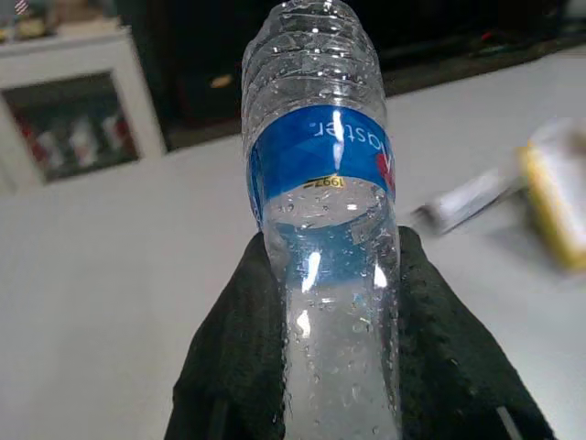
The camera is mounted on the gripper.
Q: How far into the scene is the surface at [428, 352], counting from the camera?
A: About 0.06 m.
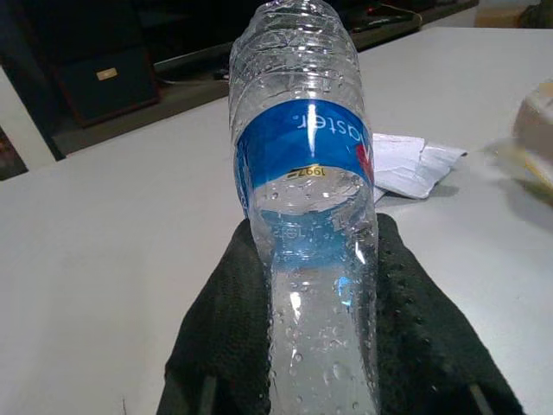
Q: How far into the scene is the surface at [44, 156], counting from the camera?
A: About 0.87 m.
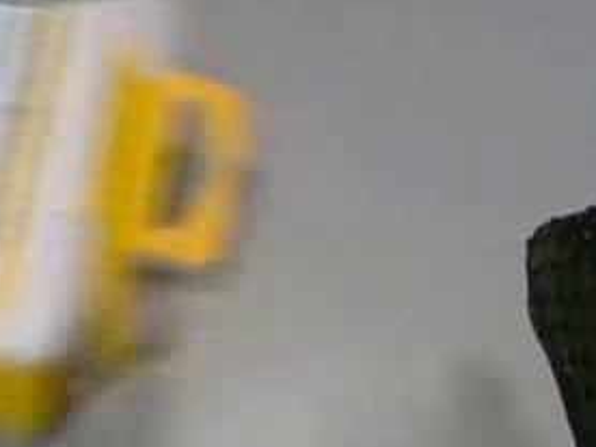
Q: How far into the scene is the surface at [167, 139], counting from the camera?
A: About 0.21 m.
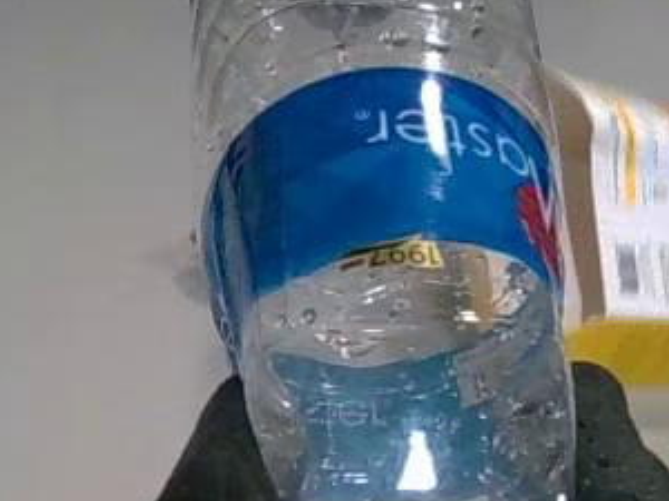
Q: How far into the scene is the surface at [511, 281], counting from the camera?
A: About 0.09 m.
